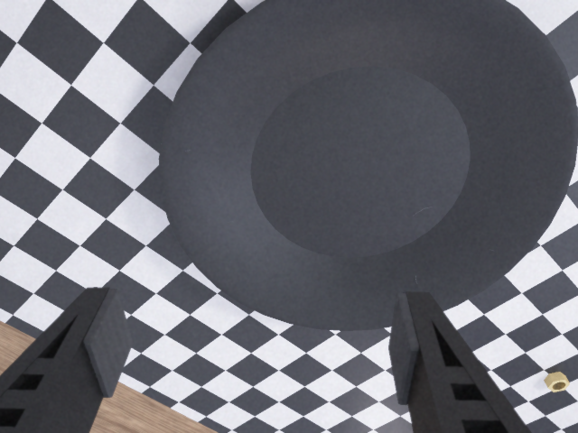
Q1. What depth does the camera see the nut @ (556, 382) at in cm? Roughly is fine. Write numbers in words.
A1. thirty-three centimetres

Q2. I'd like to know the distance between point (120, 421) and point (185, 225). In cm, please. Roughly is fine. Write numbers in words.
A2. one hundred fifty-four centimetres

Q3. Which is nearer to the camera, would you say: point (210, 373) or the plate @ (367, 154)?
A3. the plate @ (367, 154)

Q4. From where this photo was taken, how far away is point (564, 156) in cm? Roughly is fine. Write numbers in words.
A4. twenty-two centimetres

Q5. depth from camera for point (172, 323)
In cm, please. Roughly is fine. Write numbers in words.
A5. thirty centimetres

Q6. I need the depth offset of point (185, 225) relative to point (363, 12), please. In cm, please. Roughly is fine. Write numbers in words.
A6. five centimetres

